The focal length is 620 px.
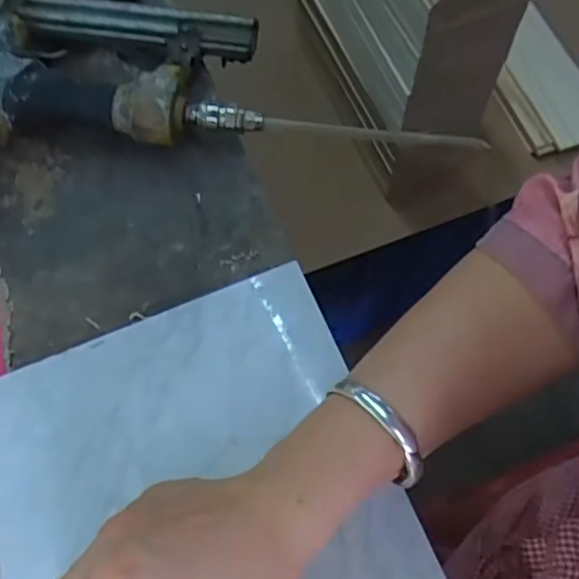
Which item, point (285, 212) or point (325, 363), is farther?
point (285, 212)

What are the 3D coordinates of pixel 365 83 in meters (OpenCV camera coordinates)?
(0.085, -0.231, 0.704)

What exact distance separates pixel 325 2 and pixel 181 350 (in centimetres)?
50.4

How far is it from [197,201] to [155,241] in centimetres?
4.4

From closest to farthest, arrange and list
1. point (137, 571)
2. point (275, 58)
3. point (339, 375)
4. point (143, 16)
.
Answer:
1. point (137, 571)
2. point (339, 375)
3. point (143, 16)
4. point (275, 58)

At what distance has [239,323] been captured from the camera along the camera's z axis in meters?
0.419

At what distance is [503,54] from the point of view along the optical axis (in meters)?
0.587

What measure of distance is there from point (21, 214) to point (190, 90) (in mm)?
163

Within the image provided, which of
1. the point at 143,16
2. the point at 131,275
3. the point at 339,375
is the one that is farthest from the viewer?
the point at 143,16

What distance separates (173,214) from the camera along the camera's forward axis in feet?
1.527

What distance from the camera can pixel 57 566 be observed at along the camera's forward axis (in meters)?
0.363

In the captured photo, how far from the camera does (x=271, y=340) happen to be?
1.346 ft

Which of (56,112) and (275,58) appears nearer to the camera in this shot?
(56,112)

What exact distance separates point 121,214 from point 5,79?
0.132m

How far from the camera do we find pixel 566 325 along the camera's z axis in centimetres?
29.4

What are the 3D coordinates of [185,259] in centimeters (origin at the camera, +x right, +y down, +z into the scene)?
(-7.7, -2.2, 45.8)

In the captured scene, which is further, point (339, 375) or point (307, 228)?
point (307, 228)

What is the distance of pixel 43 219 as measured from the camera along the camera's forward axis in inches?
18.71

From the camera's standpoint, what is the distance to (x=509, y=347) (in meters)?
0.293

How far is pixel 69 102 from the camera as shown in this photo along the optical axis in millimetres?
487

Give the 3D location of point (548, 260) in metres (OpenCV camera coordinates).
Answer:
(0.122, -0.014, 0.297)

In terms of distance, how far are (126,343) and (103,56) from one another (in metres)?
0.256

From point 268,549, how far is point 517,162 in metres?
0.645
